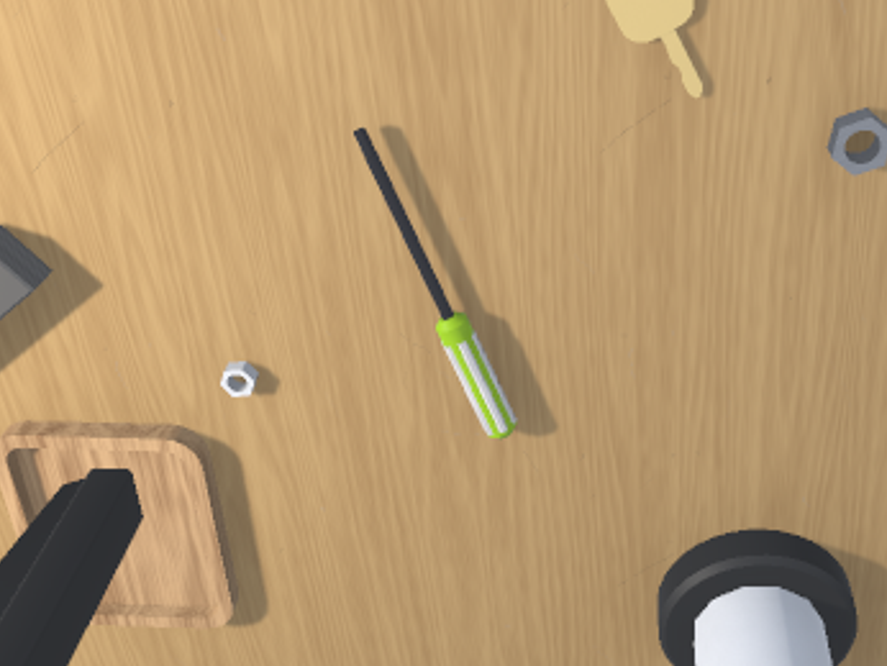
Query: How far left/right must the TCP travel to sit in line with the nut near [234, 385] (centimeters)?
Result: Left by 14.4 centimeters.
Query: You're trying to reach the nut near [865, 157]. Move left or right?
Result: Right.
Query: Where is the screwdriver left-right relative to the gripper fingers, and how far (centimeters)?
Result: Left by 5.1 centimeters.
Query: Let me know if the tray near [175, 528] or the key near [654, 6] is nearer to the fingertips.
Result: The key.
Query: Say whether the arm needs to shift left or right to align with the spot at [713, 201].
Result: Right.
Query: lateral offset of the spot at [447, 375] from the end effector's fingertips. Use centimeters.
Result: Left by 5.5 centimeters.
